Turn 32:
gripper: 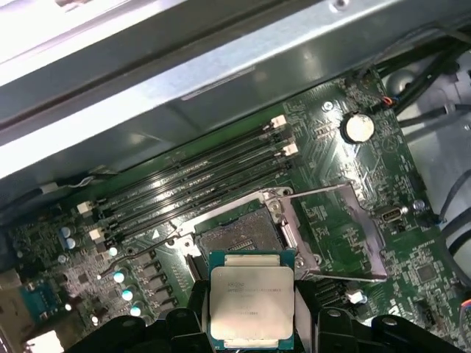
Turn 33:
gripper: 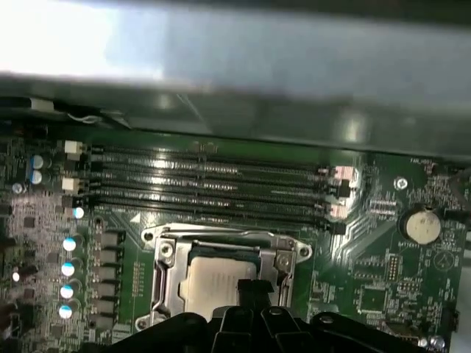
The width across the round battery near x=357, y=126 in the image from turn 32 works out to 2.3 cm.
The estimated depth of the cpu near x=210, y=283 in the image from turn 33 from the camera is 17.3 cm.
